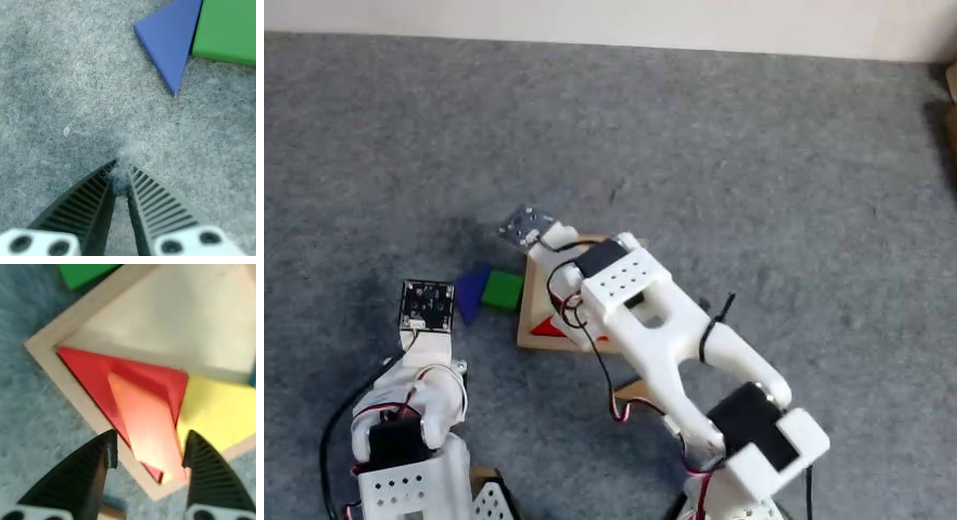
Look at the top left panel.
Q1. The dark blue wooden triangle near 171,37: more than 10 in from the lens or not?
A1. no

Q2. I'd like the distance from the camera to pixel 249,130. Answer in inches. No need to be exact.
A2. Seen from the camera, pixel 249,130 lies at a depth of 5 in.

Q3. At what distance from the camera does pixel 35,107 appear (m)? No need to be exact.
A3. The range from the camera to pixel 35,107 is 0.15 m.

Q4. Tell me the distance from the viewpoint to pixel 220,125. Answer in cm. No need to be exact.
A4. Relative to the camera, pixel 220,125 sits at a depth of 13 cm.

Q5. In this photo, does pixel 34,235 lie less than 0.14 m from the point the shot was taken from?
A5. yes

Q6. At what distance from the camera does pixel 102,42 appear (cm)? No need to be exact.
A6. In camera coordinates, pixel 102,42 has a depth of 15 cm.

